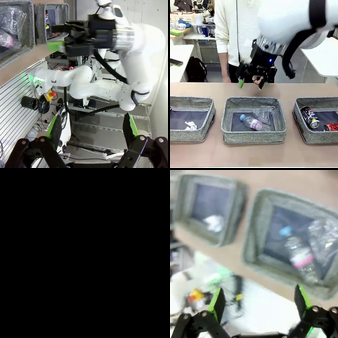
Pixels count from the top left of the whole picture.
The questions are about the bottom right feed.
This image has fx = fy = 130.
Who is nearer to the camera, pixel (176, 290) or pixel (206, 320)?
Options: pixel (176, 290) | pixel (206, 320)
pixel (206, 320)
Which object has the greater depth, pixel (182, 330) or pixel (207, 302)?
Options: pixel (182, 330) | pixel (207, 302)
pixel (207, 302)
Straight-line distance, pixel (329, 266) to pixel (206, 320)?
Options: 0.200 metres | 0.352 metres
0.352 metres
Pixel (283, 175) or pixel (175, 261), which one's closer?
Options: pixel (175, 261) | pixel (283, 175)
pixel (283, 175)
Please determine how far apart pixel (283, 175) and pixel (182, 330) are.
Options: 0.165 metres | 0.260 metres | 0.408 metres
0.408 metres
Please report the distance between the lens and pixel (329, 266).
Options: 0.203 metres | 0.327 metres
0.327 metres
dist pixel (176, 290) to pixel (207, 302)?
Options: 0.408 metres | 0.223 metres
0.408 metres
